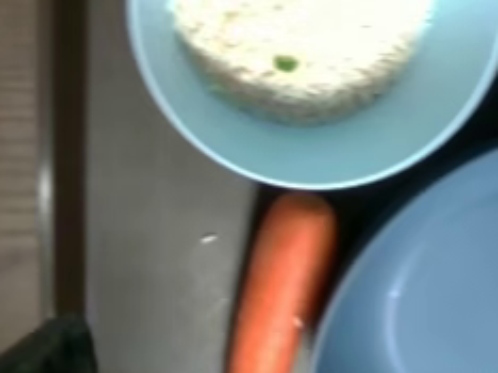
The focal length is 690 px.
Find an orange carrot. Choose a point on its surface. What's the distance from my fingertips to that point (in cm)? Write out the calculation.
Where the fingertips would meet: at (304, 348), depth ≈ 9.5 cm
Orange carrot: at (294, 248), depth ≈ 25.1 cm
Forward = object depth − fingertip depth = 25.1 − 9.5 = 15.6 cm
Right of the fingertips ≈ -0.5 cm
Down from the fingertips ≈ 1.9 cm
Distance = √(forward² + right² + down²) = √(15.6² + (-0.5)² + 1.9²) = 15.7 cm
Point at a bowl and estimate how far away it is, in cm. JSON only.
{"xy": [337, 154], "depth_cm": 24.0}
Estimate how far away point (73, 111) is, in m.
0.26
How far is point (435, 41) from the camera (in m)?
0.25
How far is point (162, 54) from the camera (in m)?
0.22
